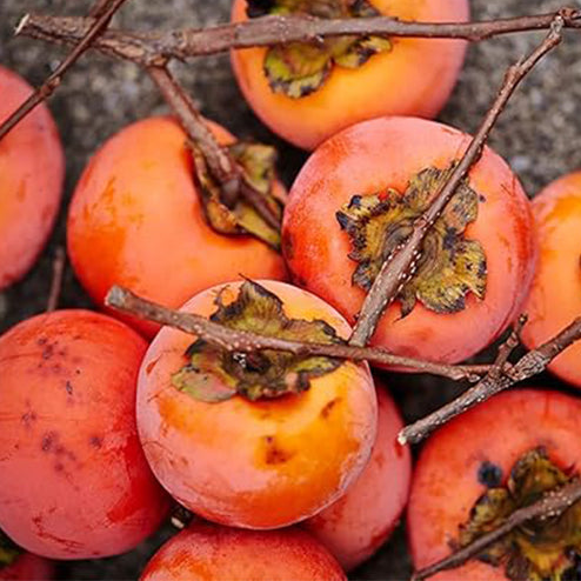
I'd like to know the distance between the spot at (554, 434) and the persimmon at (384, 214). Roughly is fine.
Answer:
about 4 in
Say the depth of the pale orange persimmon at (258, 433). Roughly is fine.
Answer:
about 20 in
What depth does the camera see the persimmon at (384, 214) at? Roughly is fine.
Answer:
about 22 in
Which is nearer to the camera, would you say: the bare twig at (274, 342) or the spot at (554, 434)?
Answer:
the bare twig at (274, 342)
